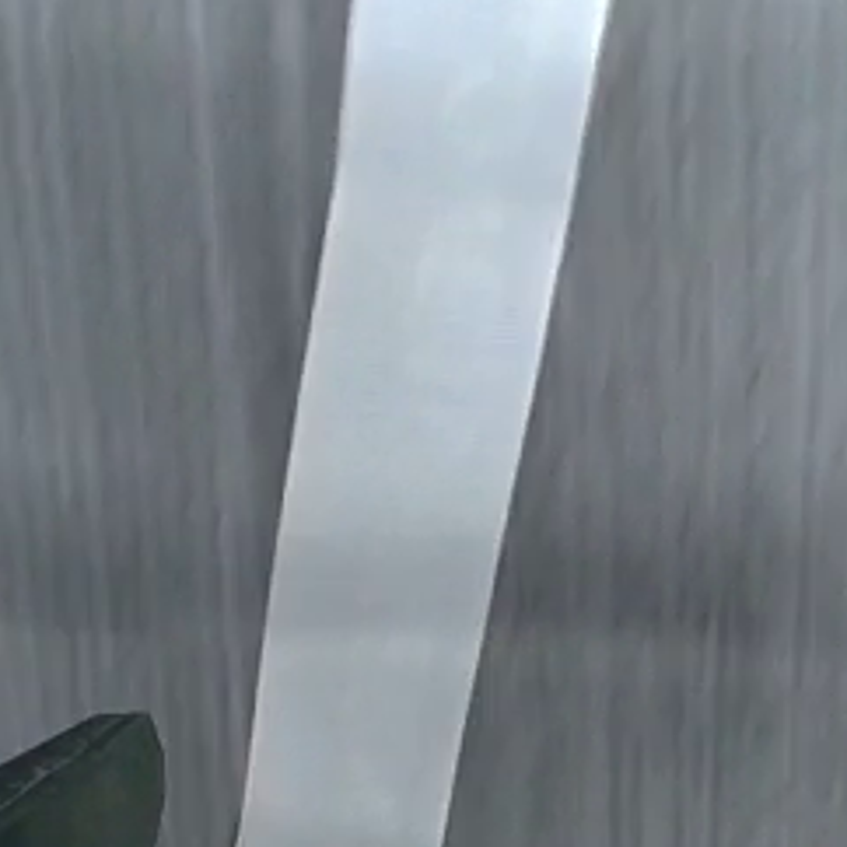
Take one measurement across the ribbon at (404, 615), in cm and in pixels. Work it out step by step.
Physical size ≈ 2.6 cm
Opposite edges: (269, 589), (486, 631)
Size in the image = √((486 − 269)² + (631 − 589)²) = 221 px
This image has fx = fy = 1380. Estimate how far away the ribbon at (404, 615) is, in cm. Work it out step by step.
Distance = focal length × physical size ÷ size in the image = 1380 × 2.6 ÷ 221 = 16.2 cm
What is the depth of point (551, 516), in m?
0.16
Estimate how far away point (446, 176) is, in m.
0.15
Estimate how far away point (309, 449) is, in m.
0.16
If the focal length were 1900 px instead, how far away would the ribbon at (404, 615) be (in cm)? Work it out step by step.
Distance = focal length × physical size ÷ size in the image = 1900 × 2.6 ÷ 221 = 22.4 cm
